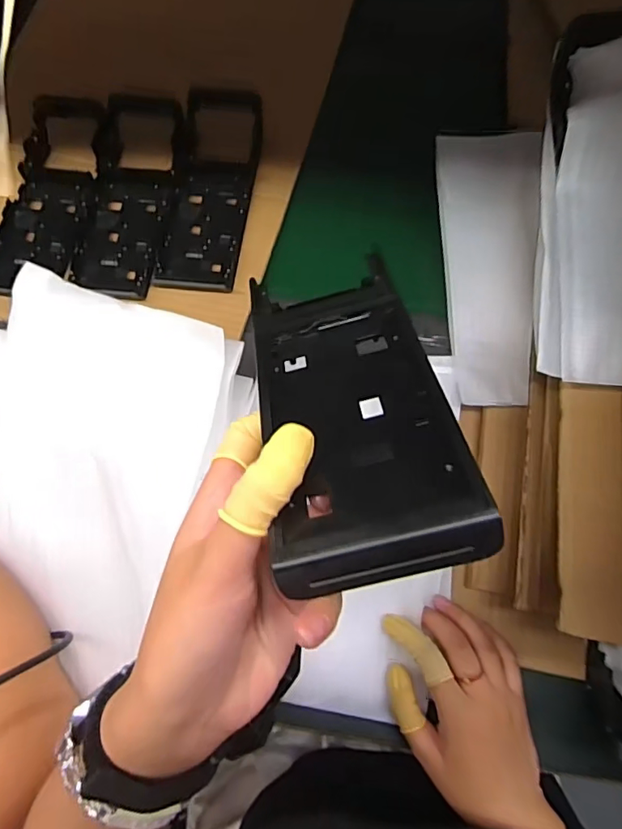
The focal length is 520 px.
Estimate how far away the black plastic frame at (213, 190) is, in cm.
51.9
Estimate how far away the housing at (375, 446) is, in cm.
23.0
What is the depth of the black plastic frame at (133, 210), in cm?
51.9
